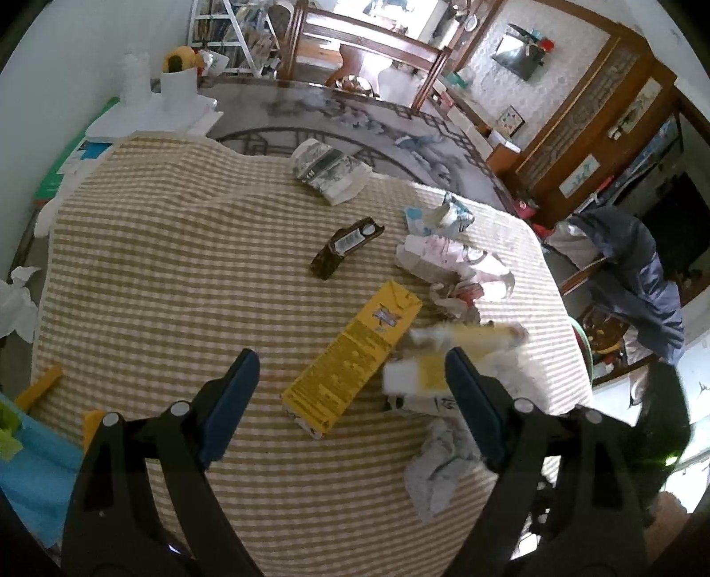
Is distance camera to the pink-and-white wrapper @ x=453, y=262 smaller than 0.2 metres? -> No
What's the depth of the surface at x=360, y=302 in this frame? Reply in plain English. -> It's roughly 0.270 metres from the lens.
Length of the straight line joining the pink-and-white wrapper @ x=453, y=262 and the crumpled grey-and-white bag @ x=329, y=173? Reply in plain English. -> My estimate is 0.180 metres.
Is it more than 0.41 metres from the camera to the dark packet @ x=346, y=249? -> No
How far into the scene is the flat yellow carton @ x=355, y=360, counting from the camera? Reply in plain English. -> That's 0.180 metres.
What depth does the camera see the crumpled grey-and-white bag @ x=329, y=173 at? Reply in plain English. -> Roughly 0.316 metres.
